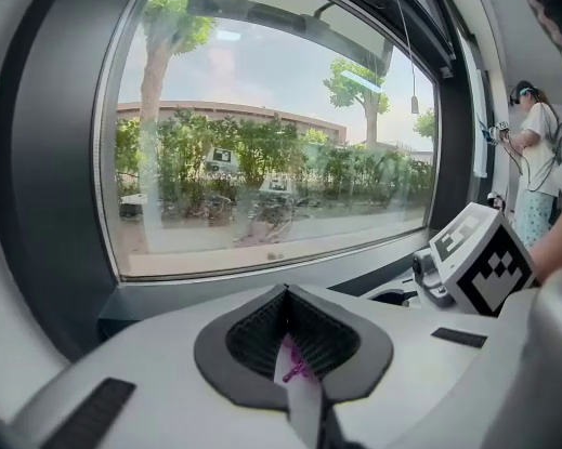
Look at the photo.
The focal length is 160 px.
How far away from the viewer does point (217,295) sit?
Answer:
20.2 cm from the camera.
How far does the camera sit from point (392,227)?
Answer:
42.0 cm or so.
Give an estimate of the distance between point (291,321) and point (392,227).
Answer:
Close to 45.2 cm.
